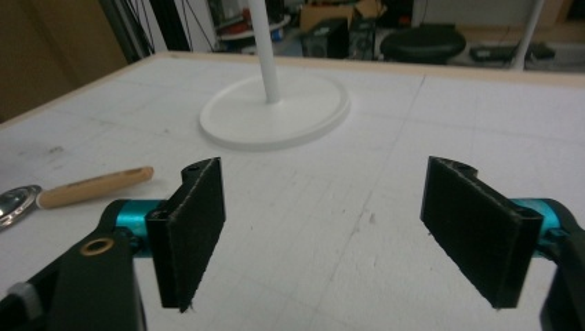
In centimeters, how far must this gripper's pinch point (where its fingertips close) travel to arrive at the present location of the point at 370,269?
13.0

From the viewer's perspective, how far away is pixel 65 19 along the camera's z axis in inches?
64.35

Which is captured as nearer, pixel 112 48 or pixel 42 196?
pixel 42 196

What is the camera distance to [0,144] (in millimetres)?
455

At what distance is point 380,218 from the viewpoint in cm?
24.6

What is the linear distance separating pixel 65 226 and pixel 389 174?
31.7 centimetres

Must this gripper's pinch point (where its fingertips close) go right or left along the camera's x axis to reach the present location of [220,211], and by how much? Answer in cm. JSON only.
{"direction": "left", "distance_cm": 3.2}

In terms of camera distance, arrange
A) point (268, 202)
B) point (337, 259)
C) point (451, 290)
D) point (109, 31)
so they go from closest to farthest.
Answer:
1. point (451, 290)
2. point (337, 259)
3. point (268, 202)
4. point (109, 31)

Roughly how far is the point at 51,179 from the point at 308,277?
33.8cm

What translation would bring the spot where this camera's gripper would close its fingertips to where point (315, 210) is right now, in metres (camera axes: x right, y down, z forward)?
(0.011, 0.033, 0.151)

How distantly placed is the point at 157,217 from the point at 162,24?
1631mm

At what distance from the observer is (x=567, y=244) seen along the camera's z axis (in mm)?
63

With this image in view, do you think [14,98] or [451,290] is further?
[14,98]

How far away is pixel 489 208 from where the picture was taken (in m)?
0.073

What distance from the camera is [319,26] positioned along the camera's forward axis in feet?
6.071

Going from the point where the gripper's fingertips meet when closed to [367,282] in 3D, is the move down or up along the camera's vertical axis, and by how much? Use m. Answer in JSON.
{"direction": "down", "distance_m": 0.074}

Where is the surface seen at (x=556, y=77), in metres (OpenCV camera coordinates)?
(0.347, -0.114, 0.391)

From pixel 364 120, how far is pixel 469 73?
196mm

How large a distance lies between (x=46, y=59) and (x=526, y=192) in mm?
2093

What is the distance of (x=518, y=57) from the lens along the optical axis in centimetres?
165.4

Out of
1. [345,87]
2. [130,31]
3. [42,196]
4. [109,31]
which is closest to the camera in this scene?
[42,196]

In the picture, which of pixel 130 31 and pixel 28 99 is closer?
pixel 28 99

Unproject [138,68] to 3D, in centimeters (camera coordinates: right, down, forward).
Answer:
(-34.3, -21.6, 66.5)

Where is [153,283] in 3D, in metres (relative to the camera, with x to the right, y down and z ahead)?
(-0.105, 0.090, 0.226)

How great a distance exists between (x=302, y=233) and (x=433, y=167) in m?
0.162

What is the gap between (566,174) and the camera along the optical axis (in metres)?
0.258

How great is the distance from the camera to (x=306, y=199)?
0.275 metres
